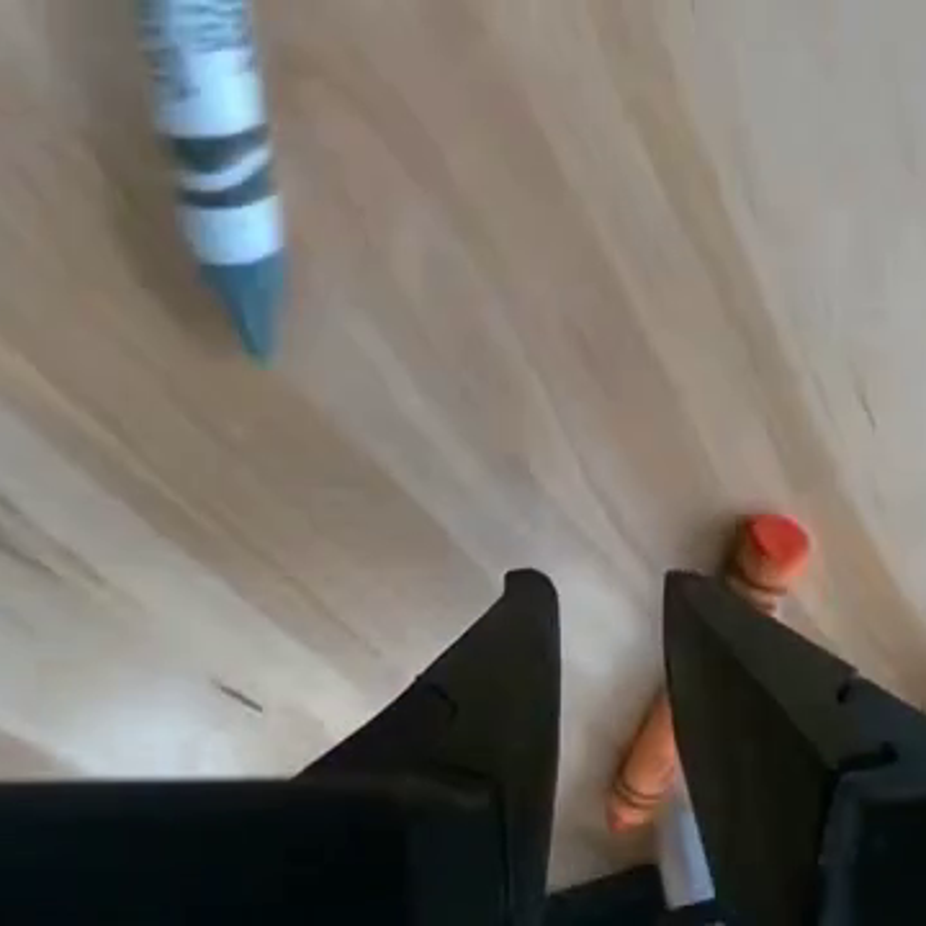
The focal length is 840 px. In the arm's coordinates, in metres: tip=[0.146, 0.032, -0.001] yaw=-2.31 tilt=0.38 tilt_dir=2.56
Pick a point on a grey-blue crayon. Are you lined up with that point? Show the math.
Grey-blue crayon: at (222, 155)
Where the gripper would land: (615, 530)
Gap right in the picture: about -0.038 m
Gap up in the picture: about 0.059 m
Picture right, in the arm's axes = (cos(yaw), sin(yaw)) = (cos(-2.31), sin(-2.31)) = (-0.674, -0.739)
Picture up, in the arm's axes = (-sin(yaw), cos(yaw)) = (0.739, -0.674)
Move = gap right * picture right + gap up * picture up = -0.038 * (-0.674, -0.739) + 0.059 * (0.739, -0.674) = (0.069, -0.012) m
Target = tip + move = (0.146, 0.032) + (0.069, -0.012) = (0.215, 0.020) m
Distance to move = sqrt(0.069^2 + (-0.012)^2) = 0.070 m
Lined up (within 0.02 m)? 0.070 >= 0.02, so no
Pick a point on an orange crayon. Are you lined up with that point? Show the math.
Orange crayon: at (639, 770)
Where the gripper would land: (615, 530)
Gap right in the picture: about 0.008 m
Gap up in the picture: about -0.064 m
Picture right, in the arm's axes = (cos(yaw), sin(yaw)) = (cos(-2.31), sin(-2.31)) = (-0.674, -0.739)
Picture up, in the arm's axes = (-sin(yaw), cos(yaw)) = (0.739, -0.674)
Move = gap right * picture right + gap up * picture up = 0.008 * (-0.674, -0.739) + (-0.064) * (0.739, -0.674) = (-0.053, 0.037) m
Target = tip + move = (0.146, 0.032) + (-0.053, 0.037) = (0.093, 0.069) m
Distance to move = sqrt((-0.053)^2 + 0.037^2) = 0.065 m
Lined up (within 0.02 m)? 0.065 >= 0.02, so no
